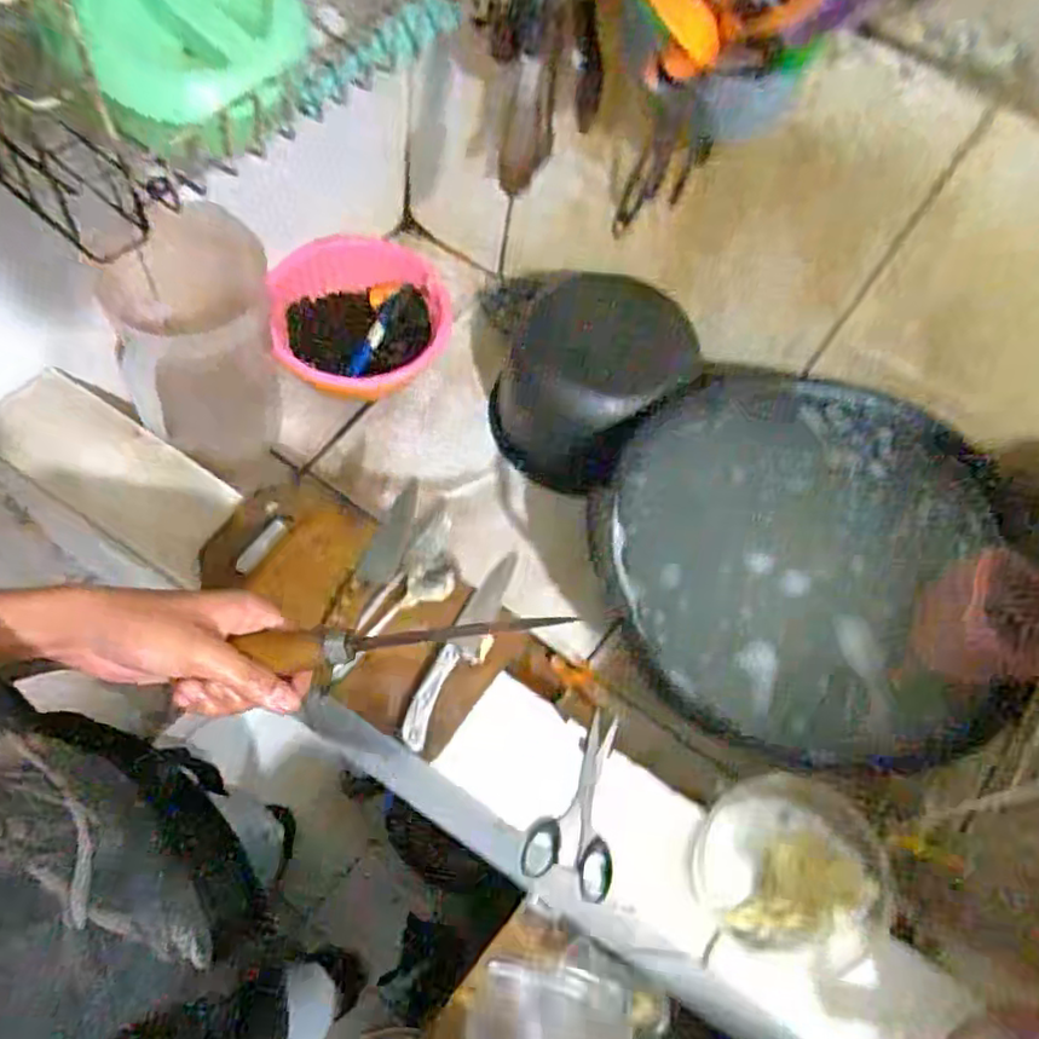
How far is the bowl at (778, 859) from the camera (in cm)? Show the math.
Edge pixels: (687, 868), (891, 868)
Real size parallel to the image plane ≈ 16.6 cm
Size in the image = 891 - 687 = 204 px
Focal length ≈ 760 px
Distance from the camera = focal length × real size / size in the image = 760 × 16.6 / 204 = 61.8 cm
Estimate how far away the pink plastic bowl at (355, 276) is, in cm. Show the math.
Edge pixels: (268, 318), (454, 318)
Real size parallel to the image plane ≈ 23.9 cm
Size in the image = 454 - 268 = 186 px
Distance from the camera = focal length × real size / size in the image = 760 × 23.9 / 186 = 97.7 cm
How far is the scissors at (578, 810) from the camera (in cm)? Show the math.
Edge pixels: (596, 711), (591, 902)
Real size parallel to the image plane ≈ 16.3 cm
Size in the image = √((596 - 591)² + (902 - 711)²) = 191 px
Distance from the camera = focal length × real size / size in the image = 760 × 16.3 / 191 = 64.9 cm
